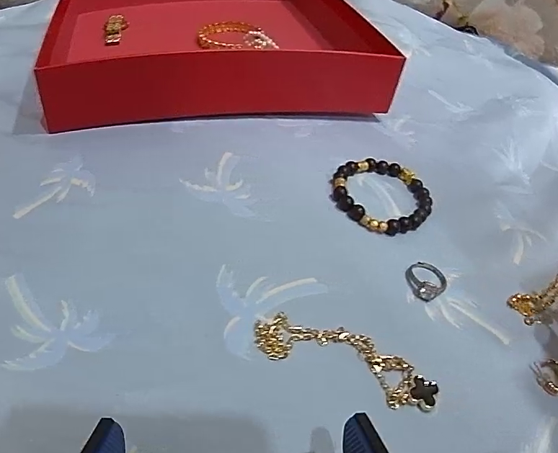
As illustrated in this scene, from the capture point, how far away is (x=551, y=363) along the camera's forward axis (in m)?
0.17

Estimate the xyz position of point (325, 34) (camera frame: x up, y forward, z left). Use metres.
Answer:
(0.187, 0.400, -0.048)

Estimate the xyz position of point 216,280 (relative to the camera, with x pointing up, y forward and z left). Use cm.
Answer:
(-2.2, 17.8, 2.5)

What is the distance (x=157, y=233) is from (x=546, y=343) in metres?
0.19

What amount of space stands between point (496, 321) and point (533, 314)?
2.9cm

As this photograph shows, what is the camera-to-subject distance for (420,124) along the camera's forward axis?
0.33 metres

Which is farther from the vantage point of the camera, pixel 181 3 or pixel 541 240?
pixel 181 3

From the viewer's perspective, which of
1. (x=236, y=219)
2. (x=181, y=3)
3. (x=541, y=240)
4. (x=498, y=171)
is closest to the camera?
(x=236, y=219)

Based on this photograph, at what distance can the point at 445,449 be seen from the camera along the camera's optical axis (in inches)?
5.31

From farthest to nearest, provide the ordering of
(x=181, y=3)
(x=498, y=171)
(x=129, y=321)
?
(x=181, y=3) → (x=498, y=171) → (x=129, y=321)

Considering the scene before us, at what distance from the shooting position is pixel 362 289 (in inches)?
7.42

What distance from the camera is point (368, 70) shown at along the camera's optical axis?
28.7 cm

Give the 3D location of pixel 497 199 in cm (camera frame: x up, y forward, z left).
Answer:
(2.4, 27.6, -14.8)

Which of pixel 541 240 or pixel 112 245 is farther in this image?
pixel 541 240

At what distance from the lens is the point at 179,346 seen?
0.492 ft

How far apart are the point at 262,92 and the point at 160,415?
0.704 feet

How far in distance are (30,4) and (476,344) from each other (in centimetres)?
54.1

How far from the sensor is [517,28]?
512 mm

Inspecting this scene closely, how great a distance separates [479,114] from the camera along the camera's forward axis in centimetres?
37.0

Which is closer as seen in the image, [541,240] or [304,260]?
[304,260]

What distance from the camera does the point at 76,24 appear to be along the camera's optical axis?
1.242ft

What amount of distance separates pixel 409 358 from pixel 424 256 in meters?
0.07

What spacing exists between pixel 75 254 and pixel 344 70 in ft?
0.67
